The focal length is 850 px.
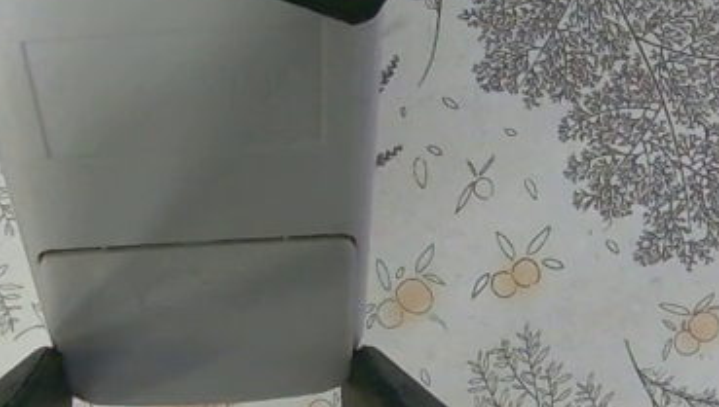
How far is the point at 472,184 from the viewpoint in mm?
284

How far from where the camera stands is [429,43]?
0.909 feet

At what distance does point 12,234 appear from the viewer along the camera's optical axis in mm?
272

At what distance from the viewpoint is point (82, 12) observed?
0.334 feet

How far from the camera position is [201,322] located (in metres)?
0.14

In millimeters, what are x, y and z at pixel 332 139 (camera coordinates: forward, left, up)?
(119, 4, 9)

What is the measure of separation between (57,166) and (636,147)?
21.6 centimetres

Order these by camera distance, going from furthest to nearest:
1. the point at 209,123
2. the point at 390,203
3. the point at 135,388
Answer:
the point at 390,203
the point at 135,388
the point at 209,123

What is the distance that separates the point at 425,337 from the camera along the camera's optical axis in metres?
0.29

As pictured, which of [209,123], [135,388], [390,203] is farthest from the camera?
[390,203]

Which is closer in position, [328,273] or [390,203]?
[328,273]

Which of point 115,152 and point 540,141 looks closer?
point 115,152

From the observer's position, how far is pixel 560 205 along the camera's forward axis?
0.942ft

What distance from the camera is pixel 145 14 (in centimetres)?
10.3

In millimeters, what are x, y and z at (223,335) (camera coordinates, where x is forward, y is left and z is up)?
(137, 23, -22)

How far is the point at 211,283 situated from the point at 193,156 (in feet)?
0.08

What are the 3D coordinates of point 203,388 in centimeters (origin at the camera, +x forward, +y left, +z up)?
(14.4, 2.7, -3.2)

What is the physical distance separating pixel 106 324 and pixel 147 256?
1.6cm

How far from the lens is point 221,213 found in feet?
0.40

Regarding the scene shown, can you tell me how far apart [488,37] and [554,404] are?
12.3cm

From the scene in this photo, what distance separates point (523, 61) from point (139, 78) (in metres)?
0.19

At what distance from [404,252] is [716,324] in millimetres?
104

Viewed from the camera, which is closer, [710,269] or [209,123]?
[209,123]
